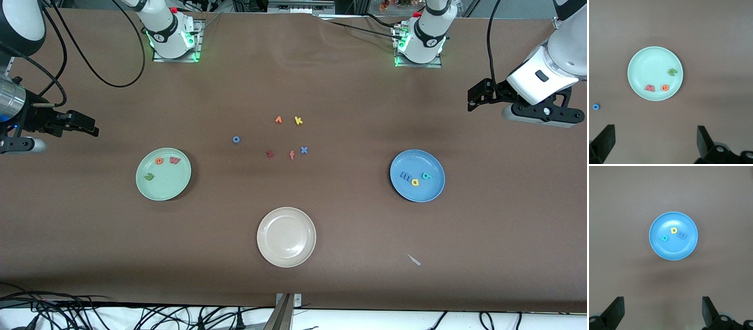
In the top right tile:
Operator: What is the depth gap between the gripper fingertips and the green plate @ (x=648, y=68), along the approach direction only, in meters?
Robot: 0.359
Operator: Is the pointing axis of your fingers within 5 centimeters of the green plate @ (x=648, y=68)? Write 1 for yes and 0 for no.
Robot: 0
